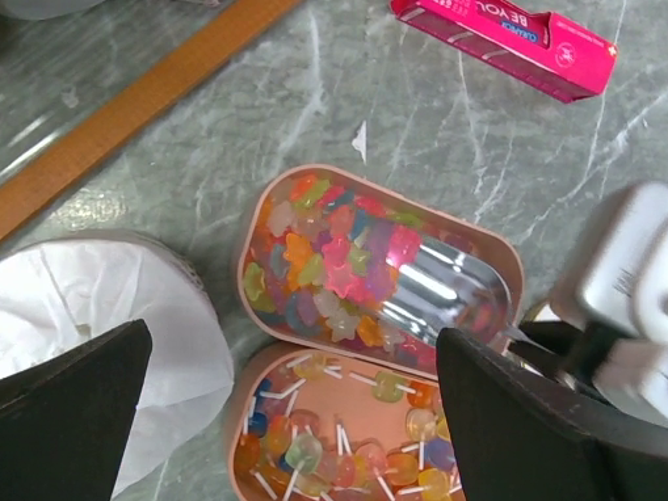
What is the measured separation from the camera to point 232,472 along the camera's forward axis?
277 mm

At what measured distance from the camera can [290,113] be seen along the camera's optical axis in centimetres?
32.7

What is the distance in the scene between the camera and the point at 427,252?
1.107 ft

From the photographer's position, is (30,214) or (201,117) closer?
(30,214)

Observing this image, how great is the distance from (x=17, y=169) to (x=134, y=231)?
0.223 feet

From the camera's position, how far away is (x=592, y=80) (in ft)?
1.229

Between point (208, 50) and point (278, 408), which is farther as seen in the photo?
point (278, 408)

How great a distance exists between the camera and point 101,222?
0.942 feet

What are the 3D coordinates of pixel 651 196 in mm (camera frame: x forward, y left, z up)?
(139, -83, 14)

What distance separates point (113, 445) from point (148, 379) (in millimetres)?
75

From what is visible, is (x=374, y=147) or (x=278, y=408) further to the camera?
(x=374, y=147)

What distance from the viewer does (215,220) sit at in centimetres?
31.1

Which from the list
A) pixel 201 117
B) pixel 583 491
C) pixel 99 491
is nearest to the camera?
pixel 583 491

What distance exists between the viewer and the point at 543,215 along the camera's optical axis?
40.5 centimetres

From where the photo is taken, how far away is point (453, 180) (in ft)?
1.225

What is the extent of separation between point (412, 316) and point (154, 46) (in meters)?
0.224

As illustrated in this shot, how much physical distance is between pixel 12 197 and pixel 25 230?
1.02 inches

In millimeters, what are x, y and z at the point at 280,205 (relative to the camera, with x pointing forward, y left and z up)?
(302, 32, 26)

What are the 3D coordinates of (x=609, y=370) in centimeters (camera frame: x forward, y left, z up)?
(12.5, -6.7, -2.9)

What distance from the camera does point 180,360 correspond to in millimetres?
197

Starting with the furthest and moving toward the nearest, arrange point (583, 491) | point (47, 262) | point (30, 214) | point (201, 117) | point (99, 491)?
point (201, 117)
point (30, 214)
point (47, 262)
point (99, 491)
point (583, 491)

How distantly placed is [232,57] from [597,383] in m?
0.269

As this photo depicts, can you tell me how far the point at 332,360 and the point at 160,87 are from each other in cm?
19.2
